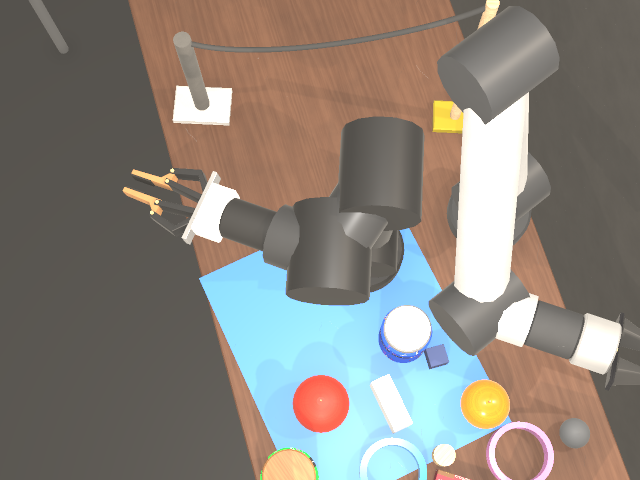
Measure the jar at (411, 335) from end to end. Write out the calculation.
True size ≈ 7.1 cm
Endpoints: (381, 325), (429, 342)
Apparent size = √((429 - 381)² + (342 - 325)²) = 51 px
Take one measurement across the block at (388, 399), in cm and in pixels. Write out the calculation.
True size ≈ 7.6 cm
Endpoints: (379, 379), (402, 428)
Apparent size = √((402 - 379)² + (428 - 379)²) = 54 px
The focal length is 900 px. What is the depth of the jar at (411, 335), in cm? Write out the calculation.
Distance = focal length · true size / apparent size = 900 · 7.1 / 51 = 125.3 cm
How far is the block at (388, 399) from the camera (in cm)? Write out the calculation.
Distance = focal length · true size / apparent size = 900 · 7.6 / 54 = 126.7 cm
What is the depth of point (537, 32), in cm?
101.6
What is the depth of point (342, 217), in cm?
102.2
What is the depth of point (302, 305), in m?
1.370
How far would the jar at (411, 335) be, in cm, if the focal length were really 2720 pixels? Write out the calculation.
Distance = focal length · true size / apparent size = 2720 · 7.1 / 51 = 378.7 cm
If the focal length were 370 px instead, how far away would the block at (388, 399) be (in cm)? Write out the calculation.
Distance = focal length · true size / apparent size = 370 · 7.6 / 54 = 52.1 cm
